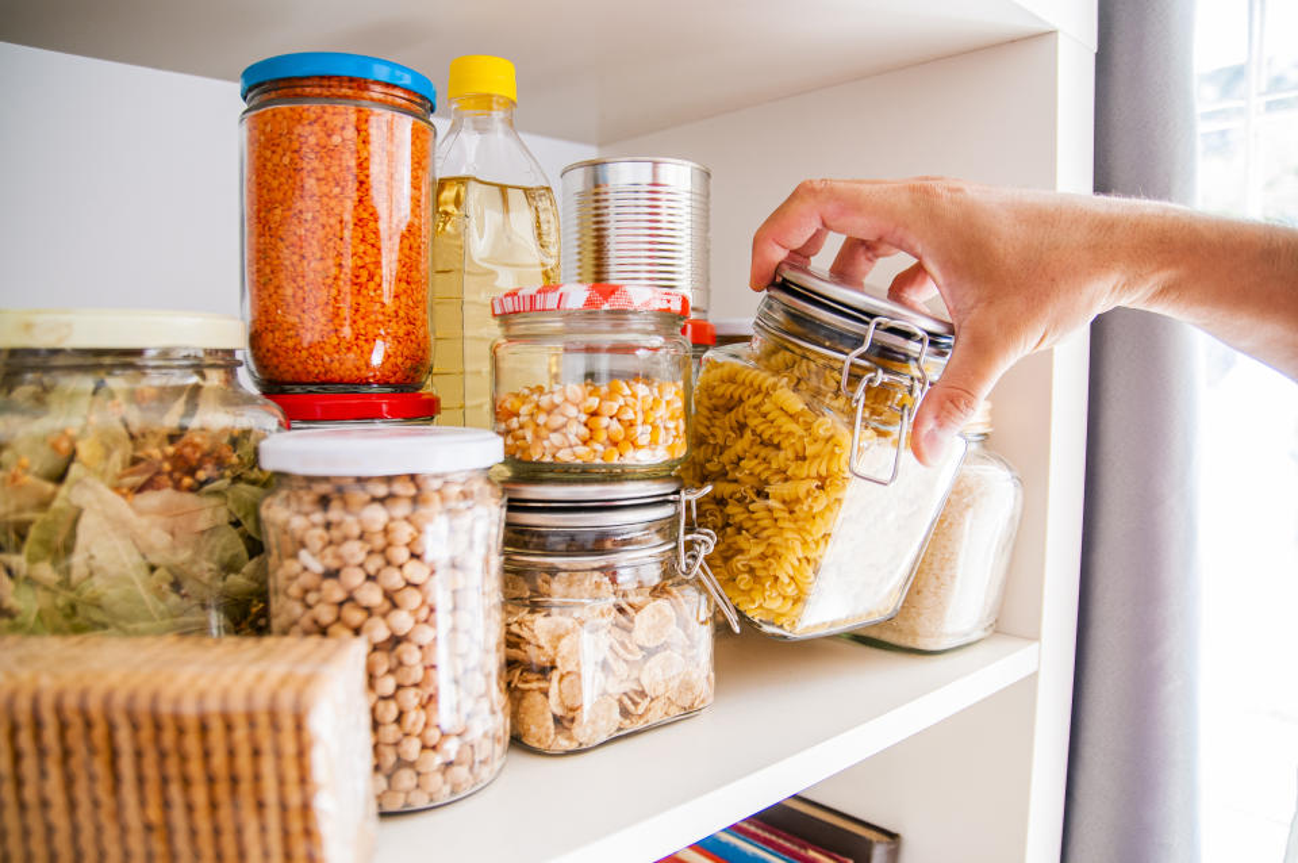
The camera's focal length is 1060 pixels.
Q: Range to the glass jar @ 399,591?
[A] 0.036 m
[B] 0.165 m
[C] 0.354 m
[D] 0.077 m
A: [C] 0.354 m
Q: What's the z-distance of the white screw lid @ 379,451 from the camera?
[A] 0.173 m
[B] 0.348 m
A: [B] 0.348 m
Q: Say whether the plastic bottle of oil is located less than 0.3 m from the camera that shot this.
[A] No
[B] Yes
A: [A] No
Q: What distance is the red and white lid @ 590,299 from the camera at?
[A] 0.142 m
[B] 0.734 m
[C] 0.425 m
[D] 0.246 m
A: [C] 0.425 m
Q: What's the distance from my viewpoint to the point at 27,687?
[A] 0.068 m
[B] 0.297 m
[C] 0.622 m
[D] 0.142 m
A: [B] 0.297 m
